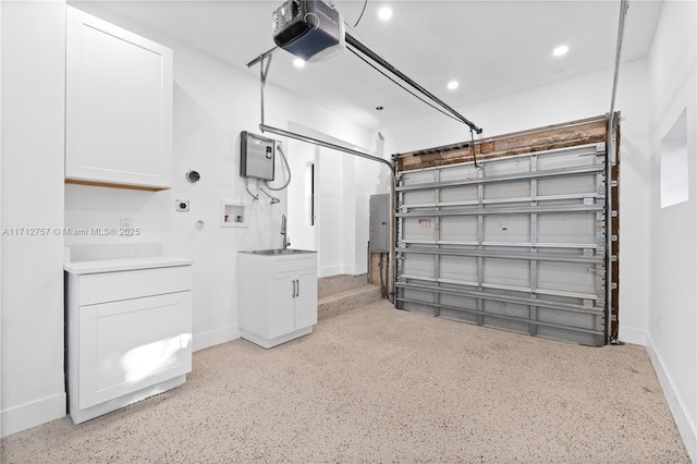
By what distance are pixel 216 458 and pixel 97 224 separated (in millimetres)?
2049

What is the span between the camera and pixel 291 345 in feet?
10.8

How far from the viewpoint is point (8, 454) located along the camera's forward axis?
5.64 ft

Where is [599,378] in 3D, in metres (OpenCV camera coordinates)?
(2.09, 1.22, 2.62)

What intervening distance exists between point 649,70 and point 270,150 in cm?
406

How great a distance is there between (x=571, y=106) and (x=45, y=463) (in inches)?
213

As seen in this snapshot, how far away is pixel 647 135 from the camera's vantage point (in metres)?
3.24

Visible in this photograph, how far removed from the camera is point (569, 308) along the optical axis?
11.5 feet

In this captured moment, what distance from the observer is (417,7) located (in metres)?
2.52

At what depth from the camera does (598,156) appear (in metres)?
3.39

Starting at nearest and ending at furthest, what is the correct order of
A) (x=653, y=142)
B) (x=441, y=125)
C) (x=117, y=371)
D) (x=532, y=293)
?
(x=117, y=371), (x=653, y=142), (x=532, y=293), (x=441, y=125)

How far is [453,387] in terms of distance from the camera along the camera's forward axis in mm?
2453

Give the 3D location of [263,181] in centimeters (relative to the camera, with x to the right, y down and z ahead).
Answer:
(-104, -61, 382)

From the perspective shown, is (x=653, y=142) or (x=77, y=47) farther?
(x=653, y=142)

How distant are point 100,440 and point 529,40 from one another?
4536 millimetres

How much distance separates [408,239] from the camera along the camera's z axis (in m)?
4.90

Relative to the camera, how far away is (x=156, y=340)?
228 cm

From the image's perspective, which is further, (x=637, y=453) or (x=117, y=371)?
(x=117, y=371)

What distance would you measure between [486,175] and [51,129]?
4.33 m

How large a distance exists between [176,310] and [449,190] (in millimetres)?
3618

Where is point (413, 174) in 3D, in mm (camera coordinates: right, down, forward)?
(996, -879, 4832)

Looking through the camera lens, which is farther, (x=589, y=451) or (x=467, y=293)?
(x=467, y=293)

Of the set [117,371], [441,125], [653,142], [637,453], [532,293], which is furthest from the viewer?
[441,125]
